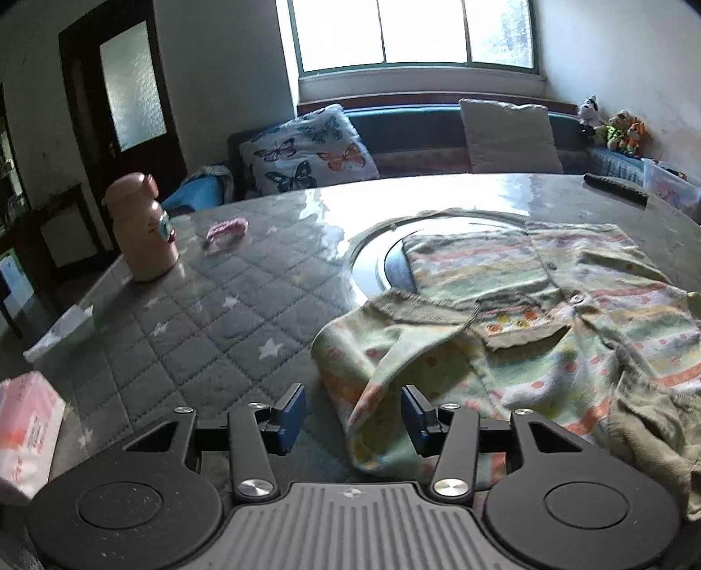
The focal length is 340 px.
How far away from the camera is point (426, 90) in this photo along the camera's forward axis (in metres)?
2.262

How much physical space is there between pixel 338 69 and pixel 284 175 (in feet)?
4.680

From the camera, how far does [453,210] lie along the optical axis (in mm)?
482

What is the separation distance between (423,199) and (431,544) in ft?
1.768

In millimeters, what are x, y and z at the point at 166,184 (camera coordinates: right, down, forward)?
(-1355, -766, 2130)

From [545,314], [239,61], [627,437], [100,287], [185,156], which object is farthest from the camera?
[185,156]

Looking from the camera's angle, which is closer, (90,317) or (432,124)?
(90,317)

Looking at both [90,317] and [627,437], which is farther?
[90,317]

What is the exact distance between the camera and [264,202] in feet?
2.059

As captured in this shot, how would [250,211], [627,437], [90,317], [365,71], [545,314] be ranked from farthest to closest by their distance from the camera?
[365,71], [250,211], [90,317], [545,314], [627,437]

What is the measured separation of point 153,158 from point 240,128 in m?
0.802

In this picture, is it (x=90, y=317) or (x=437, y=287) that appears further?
(x=90, y=317)

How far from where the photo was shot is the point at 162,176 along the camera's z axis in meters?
2.104

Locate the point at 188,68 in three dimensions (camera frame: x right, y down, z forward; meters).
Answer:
(-0.998, -1.363, 1.576)

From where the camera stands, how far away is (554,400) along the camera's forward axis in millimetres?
187

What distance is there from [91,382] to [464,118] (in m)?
1.995

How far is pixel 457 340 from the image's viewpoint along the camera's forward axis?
0.240 meters

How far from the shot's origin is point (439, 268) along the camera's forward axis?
35.8 cm

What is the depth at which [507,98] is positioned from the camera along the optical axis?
210.4 centimetres

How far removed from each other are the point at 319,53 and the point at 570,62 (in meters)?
1.976

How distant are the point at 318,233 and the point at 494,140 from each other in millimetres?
1676

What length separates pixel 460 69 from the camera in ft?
7.110

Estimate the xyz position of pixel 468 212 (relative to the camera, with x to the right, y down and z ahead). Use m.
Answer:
(0.177, -0.112, 0.478)
